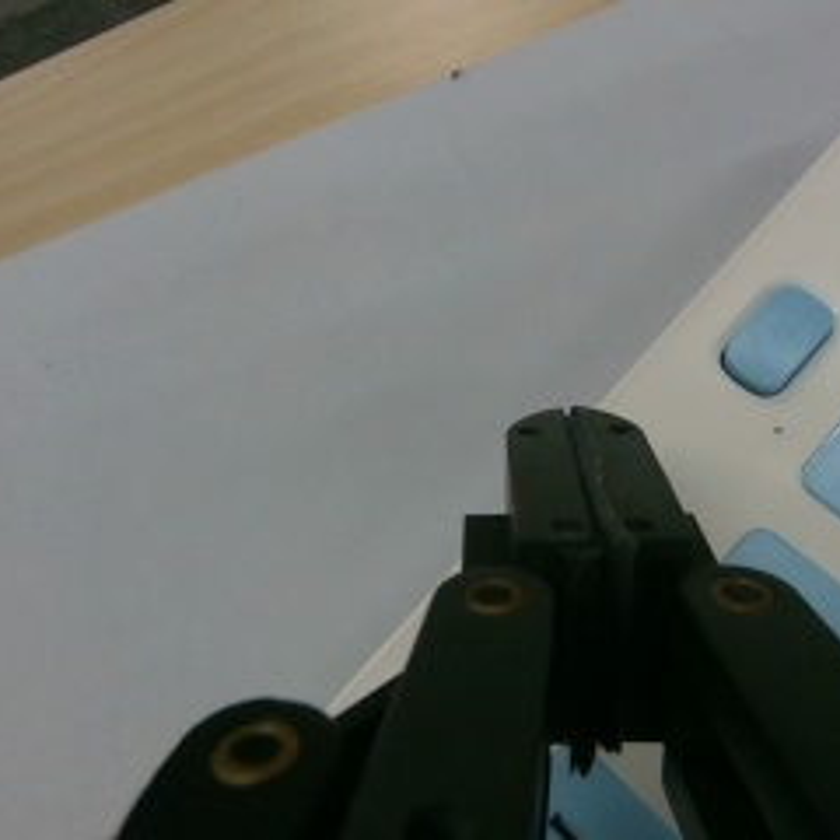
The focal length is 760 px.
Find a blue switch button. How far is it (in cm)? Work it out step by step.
Pixel: (782, 334)
Endpoints: (744, 382), (813, 295)
Span in pixels = sqrt((813 - 744)^2 + (382 - 295)^2) = 111 px
True span ≈ 1.8 cm
Distance from the camera = focal length * true span / span in pixels = 760 * 1.8 / 111 = 12.3 cm
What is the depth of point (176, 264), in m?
0.19
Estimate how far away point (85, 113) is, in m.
0.25
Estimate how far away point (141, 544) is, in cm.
17.0
